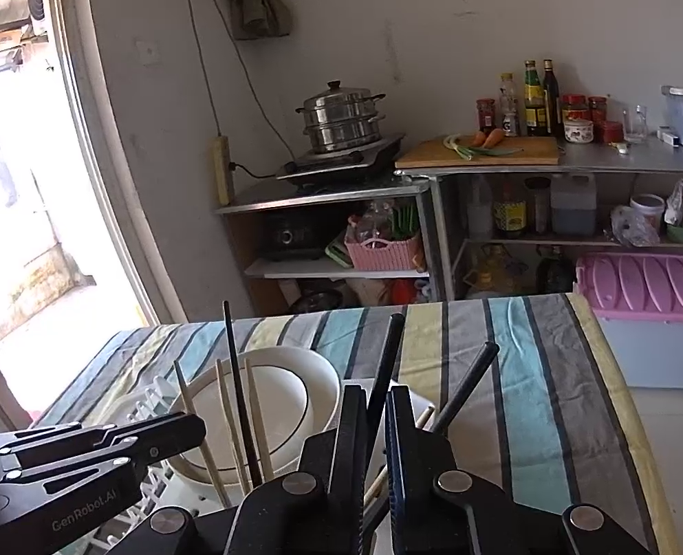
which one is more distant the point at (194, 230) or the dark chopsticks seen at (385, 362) The point at (194, 230).
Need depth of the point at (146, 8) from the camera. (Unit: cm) Around 104.1 cm.
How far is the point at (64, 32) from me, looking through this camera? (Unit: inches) Around 35.4 in.
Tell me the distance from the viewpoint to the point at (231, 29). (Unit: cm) Around 139.6 cm.
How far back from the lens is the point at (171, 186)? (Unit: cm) Around 123.8 cm.
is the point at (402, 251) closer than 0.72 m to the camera No.
